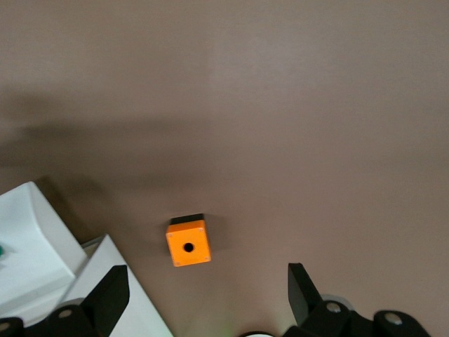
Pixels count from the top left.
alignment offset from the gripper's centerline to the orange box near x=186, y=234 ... left: 2.5 inches, down: 4.2 inches
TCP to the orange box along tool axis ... 13.8 inches
